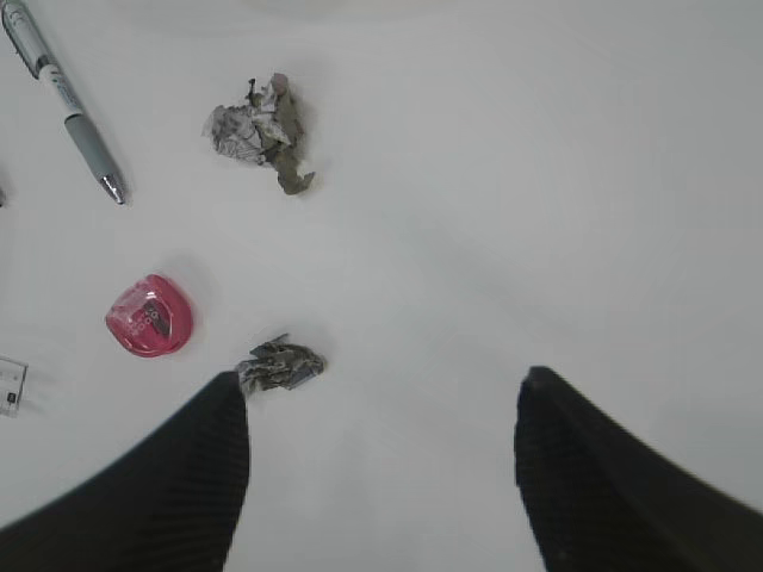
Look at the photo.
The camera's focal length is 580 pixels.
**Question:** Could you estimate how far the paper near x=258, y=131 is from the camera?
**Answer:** Approximately 0.316 meters

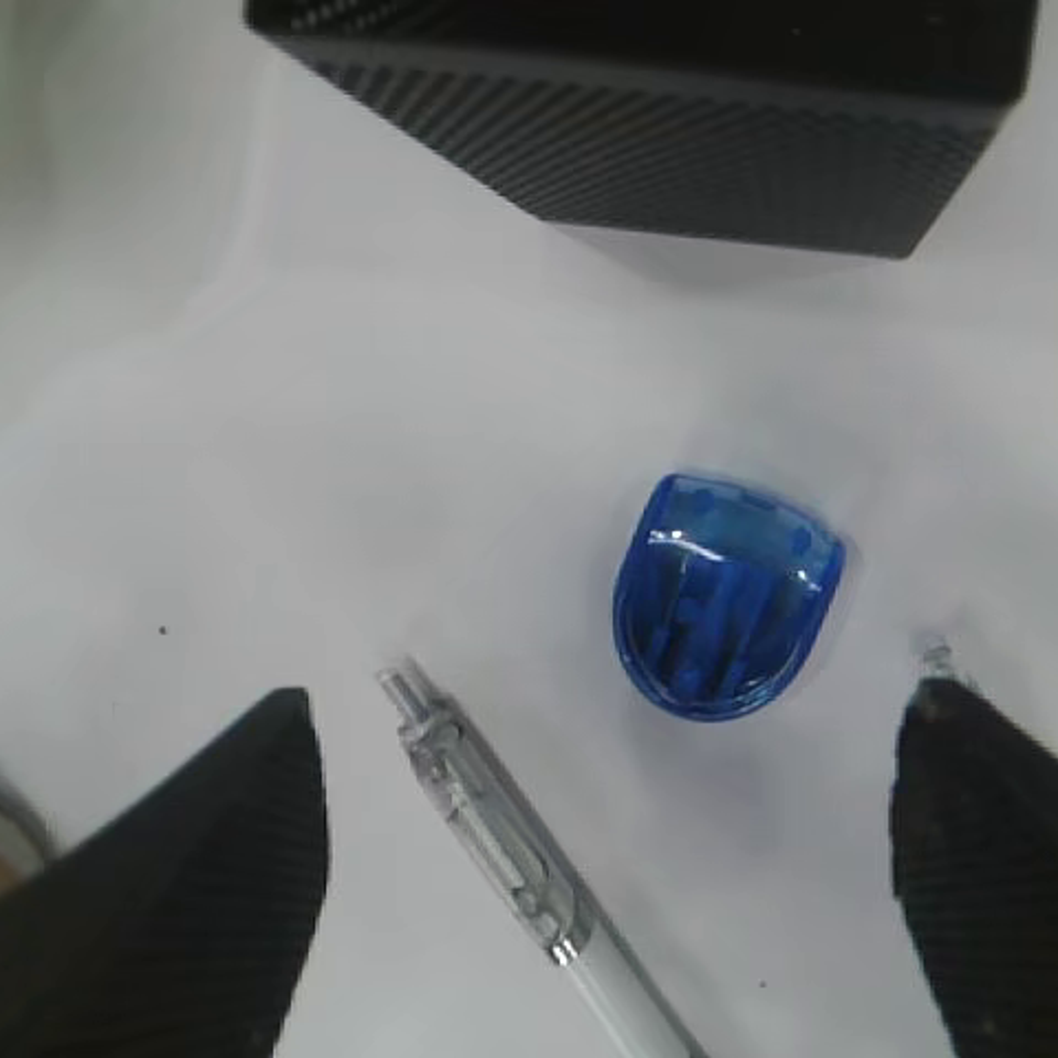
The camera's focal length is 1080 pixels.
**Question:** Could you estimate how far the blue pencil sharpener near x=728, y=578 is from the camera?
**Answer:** Approximately 0.188 meters

